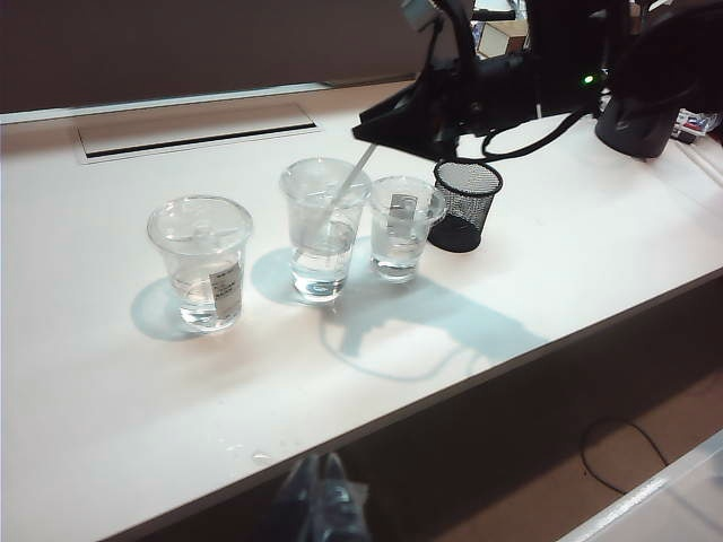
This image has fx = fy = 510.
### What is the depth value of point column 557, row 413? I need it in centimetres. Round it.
Around 139 cm

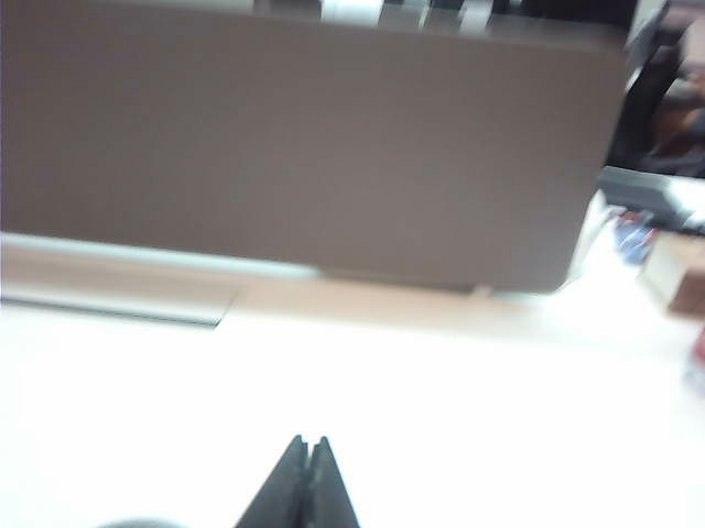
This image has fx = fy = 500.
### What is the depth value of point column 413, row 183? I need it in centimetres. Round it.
Around 61 cm

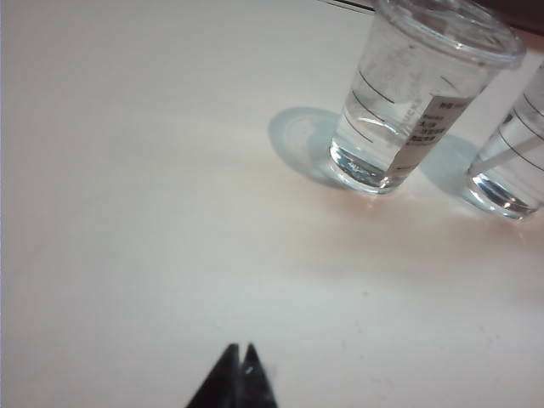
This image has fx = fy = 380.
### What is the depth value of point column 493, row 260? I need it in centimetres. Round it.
Around 28 cm

